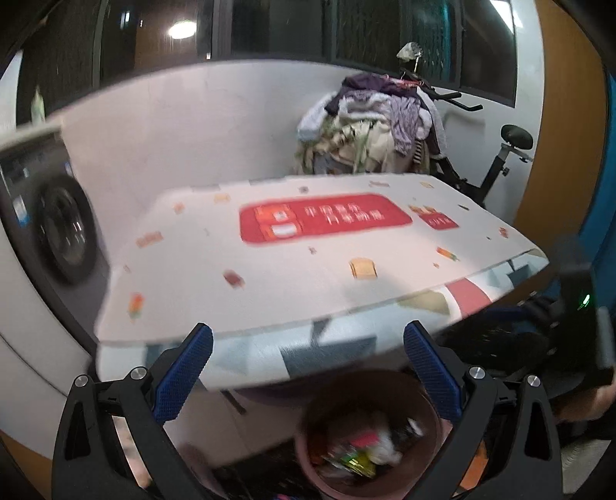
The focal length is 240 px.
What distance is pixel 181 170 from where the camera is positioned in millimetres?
1060

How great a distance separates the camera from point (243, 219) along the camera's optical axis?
0.496m

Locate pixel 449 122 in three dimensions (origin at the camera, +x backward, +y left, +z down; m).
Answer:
(-1.266, -1.016, -0.949)

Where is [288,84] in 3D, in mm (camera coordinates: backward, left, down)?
(-1063, 98, -952)

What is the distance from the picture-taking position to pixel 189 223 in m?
0.477

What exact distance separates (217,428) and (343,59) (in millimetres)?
2117

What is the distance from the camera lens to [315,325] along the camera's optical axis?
0.944 ft

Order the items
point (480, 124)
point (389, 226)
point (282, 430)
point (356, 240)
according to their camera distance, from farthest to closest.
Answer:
1. point (480, 124)
2. point (282, 430)
3. point (389, 226)
4. point (356, 240)

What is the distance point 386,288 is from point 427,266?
0.335ft

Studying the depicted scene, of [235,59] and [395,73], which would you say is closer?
[235,59]

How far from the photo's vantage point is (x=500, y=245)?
1.418 ft

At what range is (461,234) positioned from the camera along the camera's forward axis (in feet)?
1.517

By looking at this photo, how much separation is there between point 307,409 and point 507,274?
46.3cm

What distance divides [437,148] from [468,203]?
530 millimetres

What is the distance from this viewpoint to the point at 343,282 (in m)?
0.348

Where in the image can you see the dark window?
(269, 27)

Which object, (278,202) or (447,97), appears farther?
(447,97)

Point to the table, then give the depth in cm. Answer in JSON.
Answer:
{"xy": [327, 219], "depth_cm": 49.8}

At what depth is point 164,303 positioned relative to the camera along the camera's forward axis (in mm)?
300
